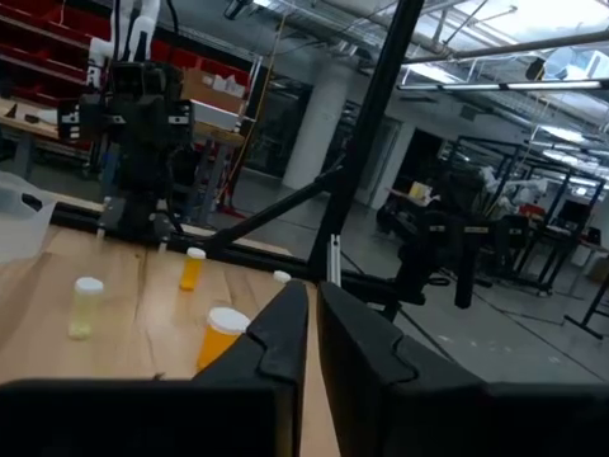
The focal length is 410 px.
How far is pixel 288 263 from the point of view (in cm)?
85.1

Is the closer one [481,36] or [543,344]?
[543,344]

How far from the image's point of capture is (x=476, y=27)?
4.751m

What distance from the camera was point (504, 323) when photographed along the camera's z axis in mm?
3695

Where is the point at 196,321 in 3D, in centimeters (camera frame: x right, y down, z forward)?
(-14.4, 12.3, 53.1)

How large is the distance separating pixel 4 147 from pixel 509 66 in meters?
5.425

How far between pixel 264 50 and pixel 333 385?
5.397m

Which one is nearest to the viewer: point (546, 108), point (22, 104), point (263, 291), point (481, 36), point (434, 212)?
point (263, 291)

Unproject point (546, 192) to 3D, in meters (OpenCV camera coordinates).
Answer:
(2.791, -0.418, 4.927)

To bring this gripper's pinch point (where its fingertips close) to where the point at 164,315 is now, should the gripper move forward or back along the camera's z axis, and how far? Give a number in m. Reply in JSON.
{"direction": "forward", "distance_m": 0.406}

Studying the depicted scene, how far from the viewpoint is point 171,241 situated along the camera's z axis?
73.1 centimetres

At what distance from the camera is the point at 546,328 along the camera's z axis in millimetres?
3962

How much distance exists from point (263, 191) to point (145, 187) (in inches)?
166.25

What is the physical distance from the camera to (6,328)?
38.7 centimetres

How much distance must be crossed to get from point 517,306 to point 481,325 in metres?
1.260

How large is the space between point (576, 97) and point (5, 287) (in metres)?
6.133

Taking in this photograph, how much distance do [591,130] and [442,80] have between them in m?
1.890

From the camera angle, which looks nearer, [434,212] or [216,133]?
[434,212]

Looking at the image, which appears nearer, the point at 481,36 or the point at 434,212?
the point at 434,212

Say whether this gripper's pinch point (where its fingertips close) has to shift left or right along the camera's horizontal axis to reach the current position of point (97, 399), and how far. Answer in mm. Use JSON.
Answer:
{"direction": "left", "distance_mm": 21}

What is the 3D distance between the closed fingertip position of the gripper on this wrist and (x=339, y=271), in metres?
0.663

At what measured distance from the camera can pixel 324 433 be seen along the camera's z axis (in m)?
0.414

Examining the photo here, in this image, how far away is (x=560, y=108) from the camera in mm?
5208

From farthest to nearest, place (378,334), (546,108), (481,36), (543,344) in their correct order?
1. (546,108)
2. (481,36)
3. (543,344)
4. (378,334)

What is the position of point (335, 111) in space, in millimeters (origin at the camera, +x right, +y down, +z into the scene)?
(377, -1469, 5196)

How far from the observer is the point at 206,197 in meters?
2.778

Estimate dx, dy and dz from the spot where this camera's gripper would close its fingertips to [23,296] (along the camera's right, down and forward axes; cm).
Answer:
(-32.5, 5.8, 33.6)
